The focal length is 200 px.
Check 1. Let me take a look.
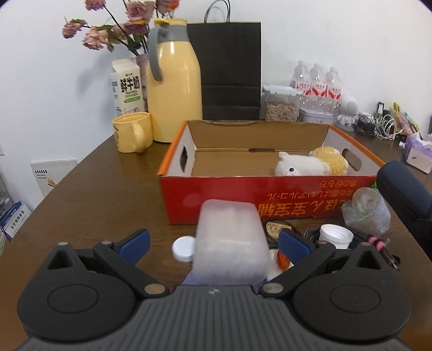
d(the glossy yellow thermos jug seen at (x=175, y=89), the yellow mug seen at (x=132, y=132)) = 0.138 m
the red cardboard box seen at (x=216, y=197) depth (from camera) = 0.219 m
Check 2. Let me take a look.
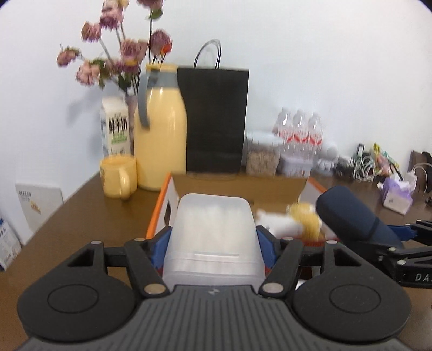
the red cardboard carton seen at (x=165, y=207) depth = 0.328 m
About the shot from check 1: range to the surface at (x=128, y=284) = 0.063 m
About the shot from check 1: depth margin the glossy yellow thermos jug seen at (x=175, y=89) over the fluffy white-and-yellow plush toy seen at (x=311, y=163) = 0.143 m
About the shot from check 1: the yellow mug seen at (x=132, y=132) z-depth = 0.414 m
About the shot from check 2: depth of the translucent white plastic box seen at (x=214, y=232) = 0.129 m
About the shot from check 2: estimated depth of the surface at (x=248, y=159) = 0.622 m
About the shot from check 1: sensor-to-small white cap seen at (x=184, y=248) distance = 0.204 m
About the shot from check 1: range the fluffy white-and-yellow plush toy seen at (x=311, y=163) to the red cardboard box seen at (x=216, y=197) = 0.161 m
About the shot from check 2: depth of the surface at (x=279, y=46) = 0.584 m
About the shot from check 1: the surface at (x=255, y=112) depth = 0.575 m
